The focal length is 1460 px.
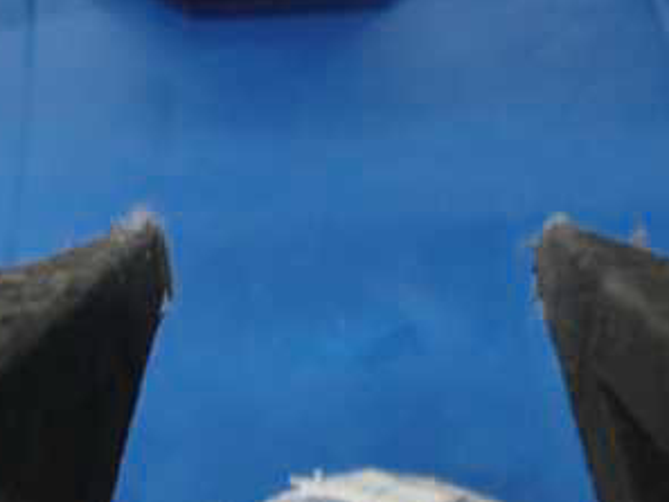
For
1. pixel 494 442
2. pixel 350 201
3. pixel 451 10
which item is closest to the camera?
pixel 494 442

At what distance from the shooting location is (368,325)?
535mm

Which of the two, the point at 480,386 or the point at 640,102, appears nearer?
the point at 480,386

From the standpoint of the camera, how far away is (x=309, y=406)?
508mm

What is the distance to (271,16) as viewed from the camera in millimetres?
673

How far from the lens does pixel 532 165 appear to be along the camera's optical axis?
1.962ft

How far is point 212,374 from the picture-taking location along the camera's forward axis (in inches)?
20.43

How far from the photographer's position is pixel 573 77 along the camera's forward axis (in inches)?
25.17

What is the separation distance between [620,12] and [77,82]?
25.0 cm

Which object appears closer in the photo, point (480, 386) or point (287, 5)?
point (480, 386)

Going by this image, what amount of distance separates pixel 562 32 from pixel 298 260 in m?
0.187

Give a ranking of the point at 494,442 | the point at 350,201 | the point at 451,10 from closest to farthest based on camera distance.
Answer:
1. the point at 494,442
2. the point at 350,201
3. the point at 451,10

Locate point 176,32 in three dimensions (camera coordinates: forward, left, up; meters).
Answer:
(0.664, 0.072, 0.099)

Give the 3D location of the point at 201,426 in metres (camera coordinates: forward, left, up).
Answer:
(0.502, 0.045, -0.060)

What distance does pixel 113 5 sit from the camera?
67.9cm

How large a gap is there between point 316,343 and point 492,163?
0.122 m

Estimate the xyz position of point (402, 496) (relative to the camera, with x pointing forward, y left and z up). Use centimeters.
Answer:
(42.5, -2.0, -7.1)

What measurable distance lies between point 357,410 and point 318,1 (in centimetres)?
24.6

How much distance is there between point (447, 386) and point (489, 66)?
0.186m

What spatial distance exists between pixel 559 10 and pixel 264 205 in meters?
0.187

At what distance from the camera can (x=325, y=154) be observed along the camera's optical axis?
0.605 meters

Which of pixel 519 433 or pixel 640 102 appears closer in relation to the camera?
pixel 519 433

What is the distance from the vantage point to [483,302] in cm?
54.3
